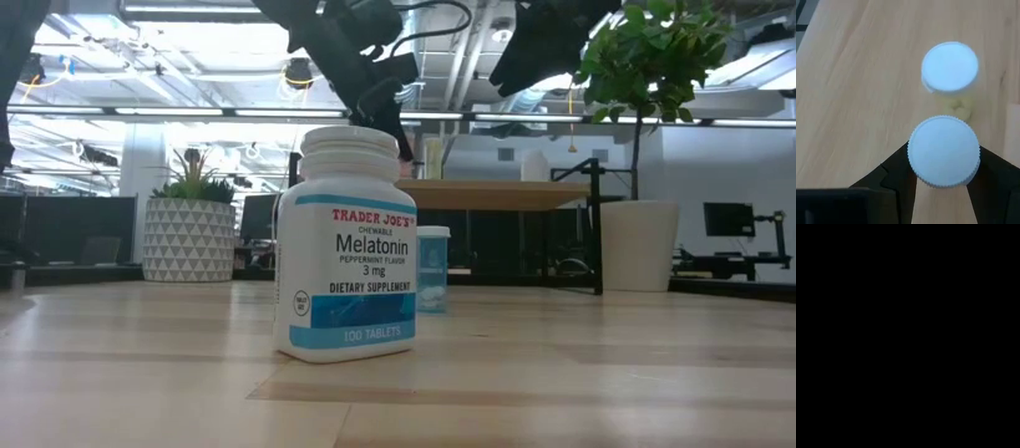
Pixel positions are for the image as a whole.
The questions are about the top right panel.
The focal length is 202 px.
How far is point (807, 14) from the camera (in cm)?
157.3
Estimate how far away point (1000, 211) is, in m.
0.07
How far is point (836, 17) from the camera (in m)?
0.20
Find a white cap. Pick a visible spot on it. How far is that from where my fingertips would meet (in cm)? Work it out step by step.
Where the fingertips would meet: at (939, 149), depth ≈ 11.0 cm
White cap: at (950, 69), depth ≈ 9.1 cm
Forward = object depth - fingertip depth = 9.1 - 11.0 = -1.9 cm
Right of the fingertips ≈ 0.3 cm
Down from the fingertips ≈ -3.9 cm
Straight-line distance = √(forward² + right² + down²) = √((-1.9)² + 0.3² + (-3.9)²) = 4.3 cm
